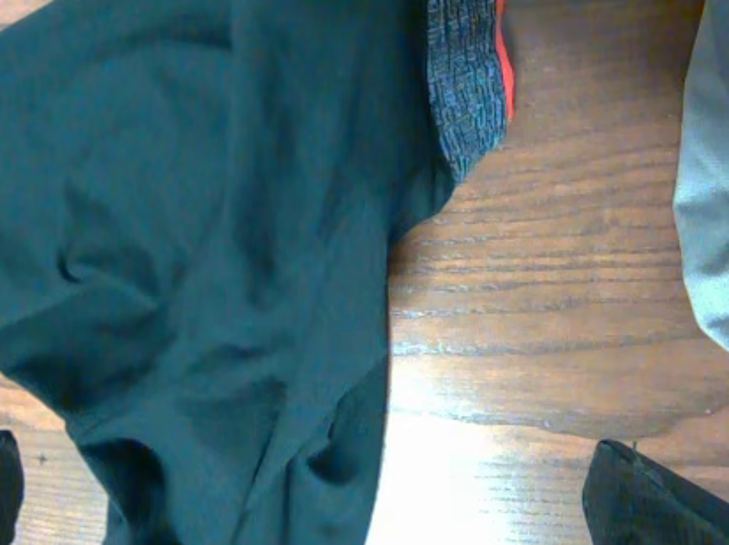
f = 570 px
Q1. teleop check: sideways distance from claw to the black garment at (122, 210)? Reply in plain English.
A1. About 9.1 cm left, I think.

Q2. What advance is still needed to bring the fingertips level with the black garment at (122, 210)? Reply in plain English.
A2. 19.9 cm.

